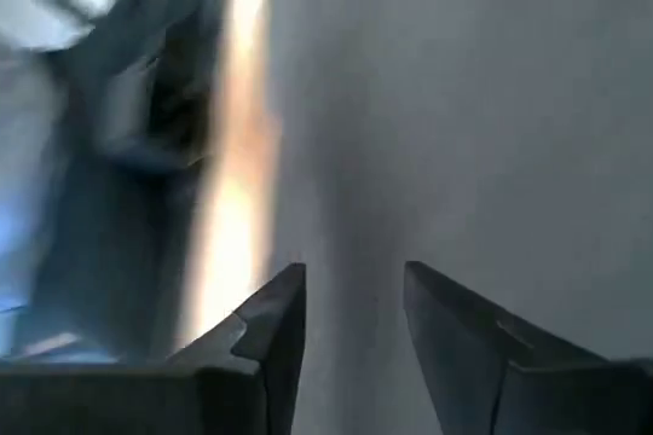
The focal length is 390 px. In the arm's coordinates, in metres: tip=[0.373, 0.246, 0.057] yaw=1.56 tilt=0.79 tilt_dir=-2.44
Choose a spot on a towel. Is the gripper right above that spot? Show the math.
Towel: pixel (479, 144)
Going straight down, the gripper lands at: (429, 290)
Gap right in the picture ~ 0.024 m
Gap up in the picture ~ 0.057 m
Picture right, in the arm's axes = (cos(yaw), sin(yaw)) = (cos(1.56), sin(1.56)) = (0.011, 1.000)
Picture up, in the arm's axes = (-sin(yaw), cos(yaw)) = (-1.000, 0.011)
Move = gap right * picture right + gap up * picture up = 0.024 * (0.011, 1.000) + 0.057 * (-1.000, 0.011) = (-0.057, 0.025) m
New position = tip + move = (0.373, 0.246) + (-0.057, 0.025) = (0.316, 0.271) m
Distance to move = sqrt((-0.057)**2 + 0.025**2) = 0.062 m
Lined up (within 0.02 m)? 0.062 >= 0.02, so no
